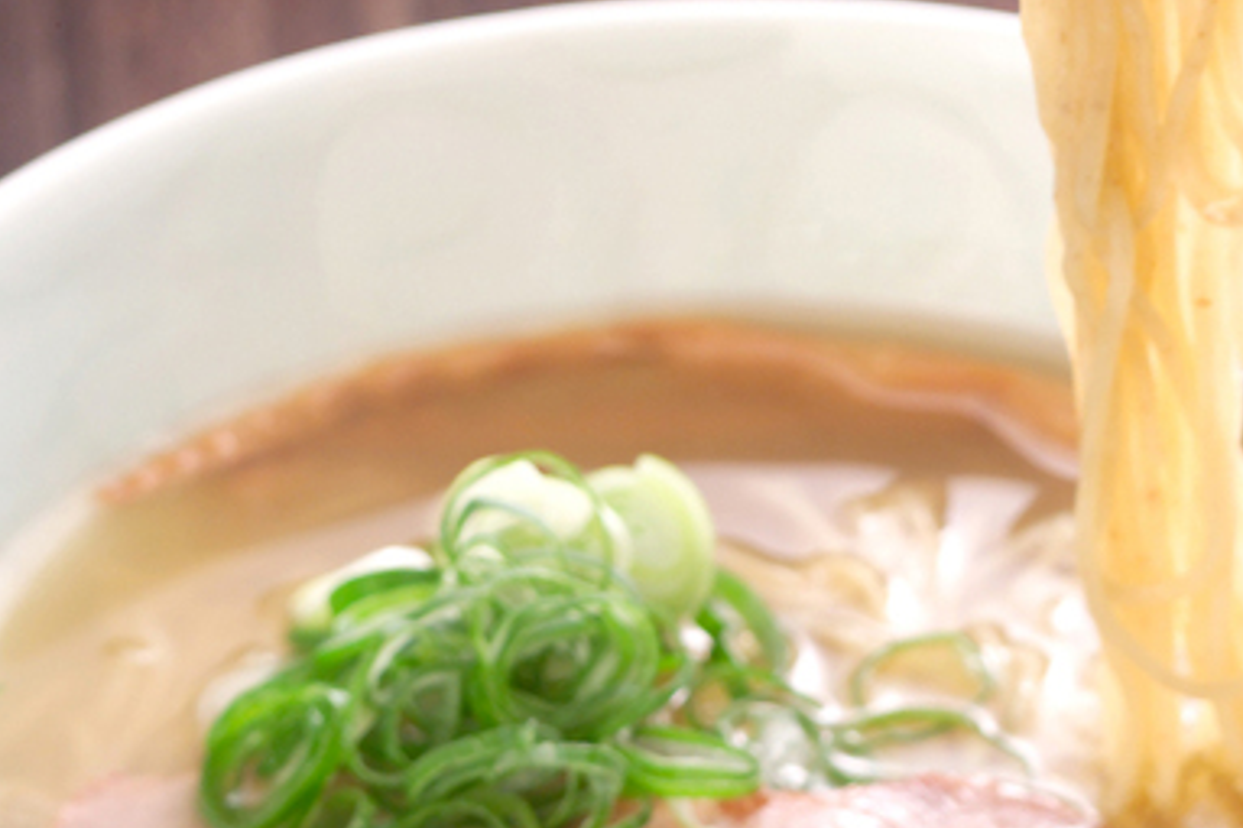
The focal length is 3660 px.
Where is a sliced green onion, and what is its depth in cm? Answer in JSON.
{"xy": [663, 534], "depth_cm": 38.6}
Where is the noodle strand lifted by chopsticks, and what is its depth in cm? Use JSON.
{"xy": [1160, 63], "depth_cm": 35.8}
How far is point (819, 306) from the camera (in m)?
0.442
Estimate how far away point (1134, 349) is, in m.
0.366
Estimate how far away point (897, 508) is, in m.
0.409
